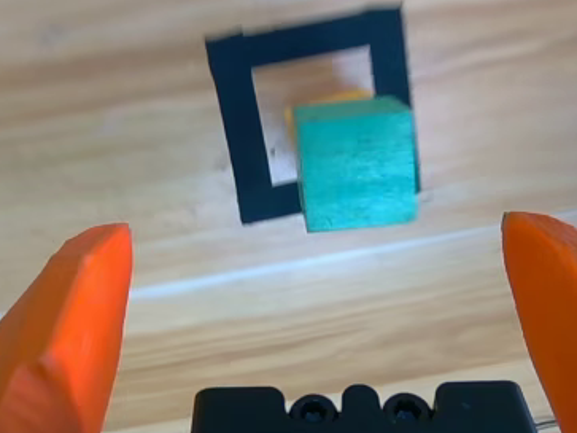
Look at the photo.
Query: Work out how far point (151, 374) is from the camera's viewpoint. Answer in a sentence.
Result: Seen from the camera, point (151, 374) lies at a depth of 0.382 metres.
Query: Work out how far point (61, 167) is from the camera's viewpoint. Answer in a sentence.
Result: Seen from the camera, point (61, 167) lies at a depth of 0.340 metres.
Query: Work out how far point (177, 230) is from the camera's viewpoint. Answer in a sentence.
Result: Seen from the camera, point (177, 230) lies at a depth of 0.354 metres.
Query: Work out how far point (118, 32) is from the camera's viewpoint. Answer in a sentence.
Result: Seen from the camera, point (118, 32) lies at a depth of 0.320 metres.
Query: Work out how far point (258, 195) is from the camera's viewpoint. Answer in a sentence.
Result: Seen from the camera, point (258, 195) lies at a depth of 0.351 metres.
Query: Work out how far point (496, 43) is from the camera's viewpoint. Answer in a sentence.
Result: Seen from the camera, point (496, 43) lies at a depth of 0.332 metres.
